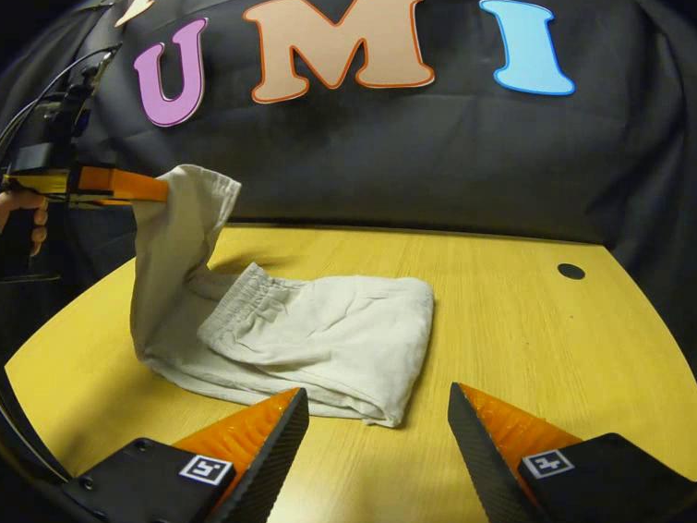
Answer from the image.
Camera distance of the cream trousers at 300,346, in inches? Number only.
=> 11.6
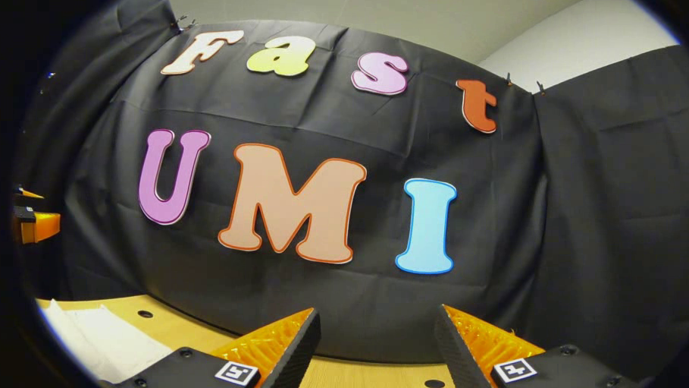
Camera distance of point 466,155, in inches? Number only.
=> 27.0
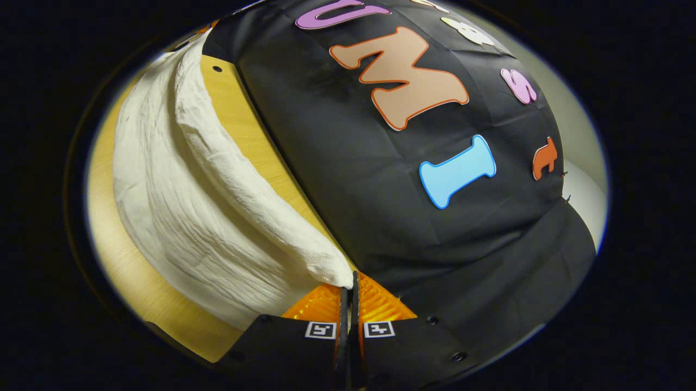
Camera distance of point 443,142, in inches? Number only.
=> 15.9
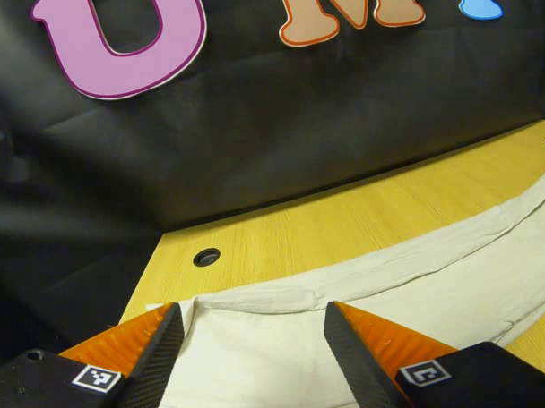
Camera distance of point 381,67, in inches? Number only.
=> 16.9
